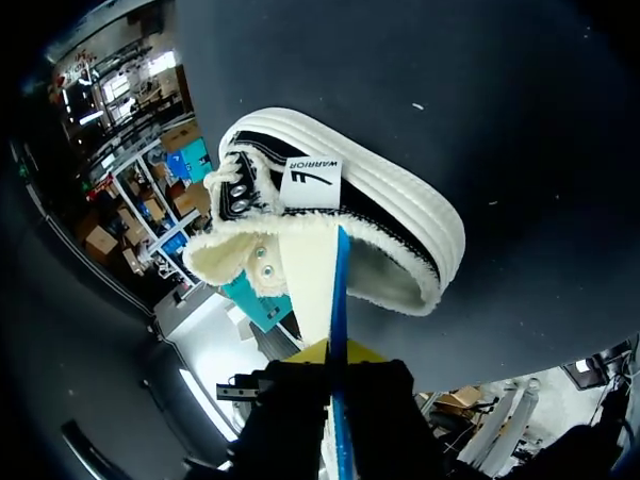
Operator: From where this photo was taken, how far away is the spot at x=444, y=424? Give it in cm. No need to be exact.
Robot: 141
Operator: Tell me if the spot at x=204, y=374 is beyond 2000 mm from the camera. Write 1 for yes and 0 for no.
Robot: 1
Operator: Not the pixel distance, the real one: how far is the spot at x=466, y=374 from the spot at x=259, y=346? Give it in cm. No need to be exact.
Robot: 348
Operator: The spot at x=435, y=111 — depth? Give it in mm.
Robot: 90
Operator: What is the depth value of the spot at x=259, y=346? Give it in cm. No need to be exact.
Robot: 312
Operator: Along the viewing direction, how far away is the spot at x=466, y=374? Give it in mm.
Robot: 197
